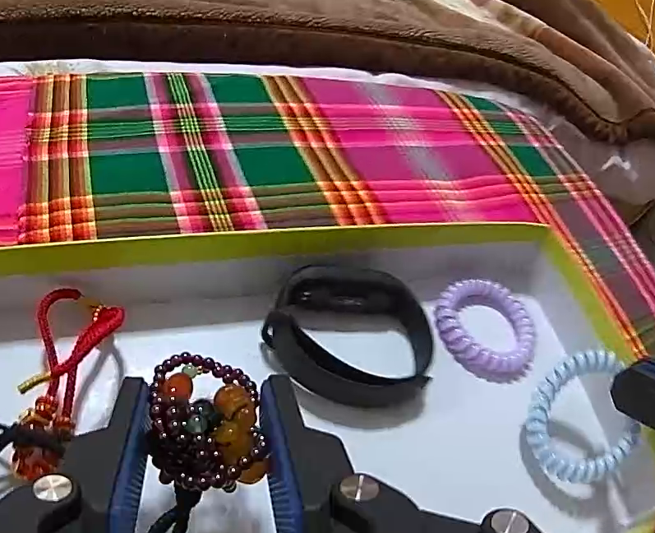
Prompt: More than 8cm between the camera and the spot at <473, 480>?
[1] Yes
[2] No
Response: 1

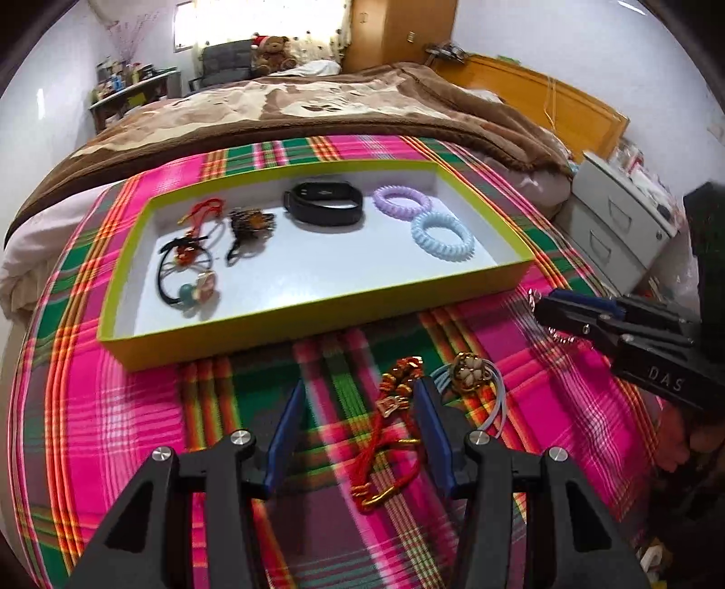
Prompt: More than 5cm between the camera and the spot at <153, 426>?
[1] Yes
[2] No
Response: 1

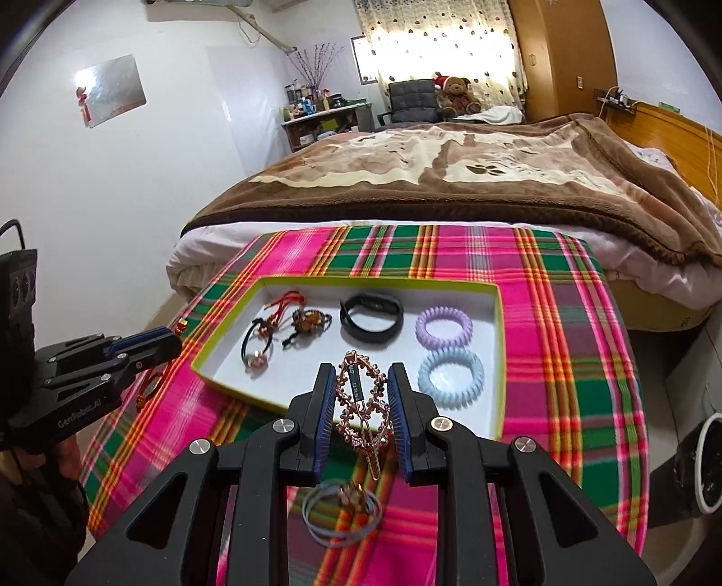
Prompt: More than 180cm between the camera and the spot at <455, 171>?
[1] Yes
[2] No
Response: 2

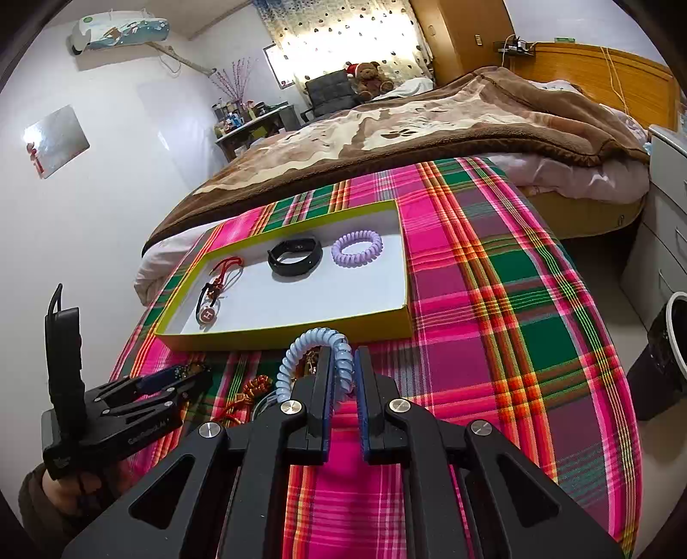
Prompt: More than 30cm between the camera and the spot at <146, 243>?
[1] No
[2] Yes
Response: 2

